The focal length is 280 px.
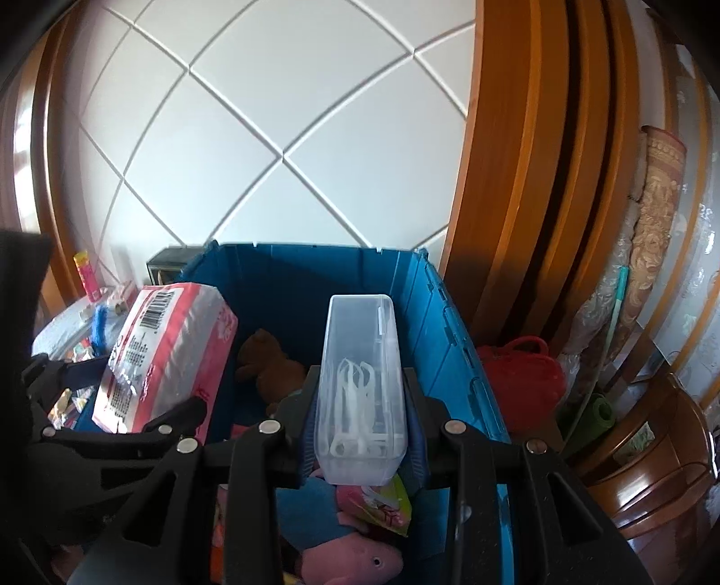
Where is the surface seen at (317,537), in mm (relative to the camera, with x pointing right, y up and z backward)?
(-48, -266, -229)

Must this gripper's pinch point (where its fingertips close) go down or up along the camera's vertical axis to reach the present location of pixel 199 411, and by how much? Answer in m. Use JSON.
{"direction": "down", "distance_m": 0.022}

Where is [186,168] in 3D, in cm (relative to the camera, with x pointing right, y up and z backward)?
(-48.7, 38.2, -59.4)

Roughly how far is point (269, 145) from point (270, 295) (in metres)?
0.383

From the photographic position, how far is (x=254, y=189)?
2.101ft

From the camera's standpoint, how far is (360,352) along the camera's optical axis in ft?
0.358

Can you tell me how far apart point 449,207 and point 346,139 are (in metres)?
0.307

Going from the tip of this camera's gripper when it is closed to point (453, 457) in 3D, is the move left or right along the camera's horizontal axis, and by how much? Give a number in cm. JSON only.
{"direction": "right", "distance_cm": 2.5}

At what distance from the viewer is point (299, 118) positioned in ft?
1.767

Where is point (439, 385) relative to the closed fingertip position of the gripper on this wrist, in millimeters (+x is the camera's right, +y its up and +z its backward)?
(93, -59, -180)

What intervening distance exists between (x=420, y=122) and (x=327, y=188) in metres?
0.283

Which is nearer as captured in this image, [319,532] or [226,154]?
[319,532]

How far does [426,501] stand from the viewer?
0.868 feet

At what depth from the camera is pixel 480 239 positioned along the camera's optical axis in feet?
1.918

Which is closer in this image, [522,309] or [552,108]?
[552,108]

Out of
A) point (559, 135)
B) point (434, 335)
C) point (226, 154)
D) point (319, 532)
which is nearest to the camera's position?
point (319, 532)

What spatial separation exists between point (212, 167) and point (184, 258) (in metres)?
0.264

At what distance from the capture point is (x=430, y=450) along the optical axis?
6.6 cm

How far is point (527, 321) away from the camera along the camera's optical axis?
26.12 inches

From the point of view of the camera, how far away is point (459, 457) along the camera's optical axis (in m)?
0.061

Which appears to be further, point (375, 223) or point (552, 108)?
point (375, 223)

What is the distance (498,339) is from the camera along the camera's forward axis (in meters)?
0.716

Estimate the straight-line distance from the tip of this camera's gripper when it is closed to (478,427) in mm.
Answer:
147

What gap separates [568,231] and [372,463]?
0.689m

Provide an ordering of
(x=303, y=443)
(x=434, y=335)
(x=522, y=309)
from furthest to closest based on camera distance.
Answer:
1. (x=522, y=309)
2. (x=434, y=335)
3. (x=303, y=443)

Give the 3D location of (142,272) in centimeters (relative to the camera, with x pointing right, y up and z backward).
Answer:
(-80.3, 11.8, -78.5)

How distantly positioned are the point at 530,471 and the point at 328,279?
1.558 ft
